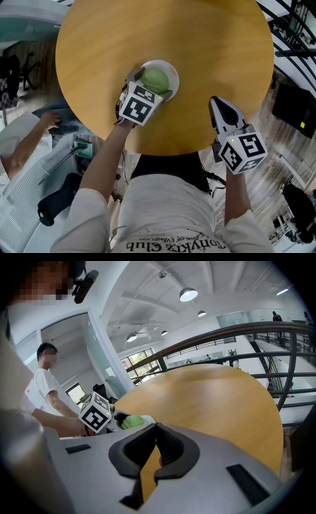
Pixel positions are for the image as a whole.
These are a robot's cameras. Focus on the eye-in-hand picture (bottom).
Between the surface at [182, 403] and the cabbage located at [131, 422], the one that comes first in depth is the cabbage located at [131, 422].
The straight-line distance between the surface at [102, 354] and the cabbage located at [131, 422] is 1.5m.
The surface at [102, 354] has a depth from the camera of 1.1m.
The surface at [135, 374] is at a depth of 5.3m.
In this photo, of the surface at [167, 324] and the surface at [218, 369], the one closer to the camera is the surface at [218, 369].
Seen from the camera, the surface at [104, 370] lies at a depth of 1.5m.
